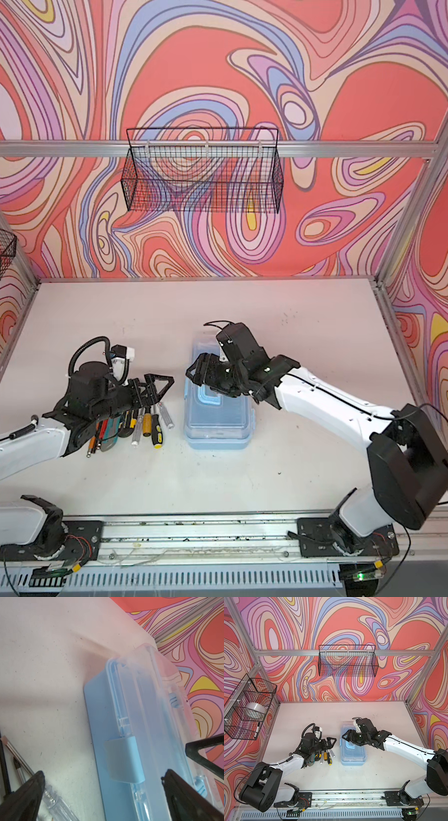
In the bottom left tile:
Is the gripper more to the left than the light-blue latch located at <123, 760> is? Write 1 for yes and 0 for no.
1
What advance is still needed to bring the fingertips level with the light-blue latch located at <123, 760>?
approx. 4.5 centimetres
